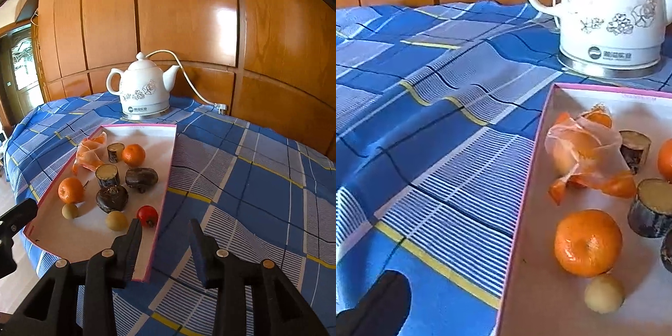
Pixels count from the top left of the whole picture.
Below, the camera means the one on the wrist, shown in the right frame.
[INFO] nearest pick (the white kettle at pixel (611,8), the whole mandarin at pixel (588,242)): The whole mandarin
[INFO] proximity winner the blue checked cloth at pixel (376,115) vs the small pale fruit at pixel (603,293): The small pale fruit
[INFO] the whole mandarin at pixel (588,242) measured width: 4.0cm
[INFO] range the whole mandarin at pixel (588,242) to the blue checked cloth at pixel (376,115): 27.7cm
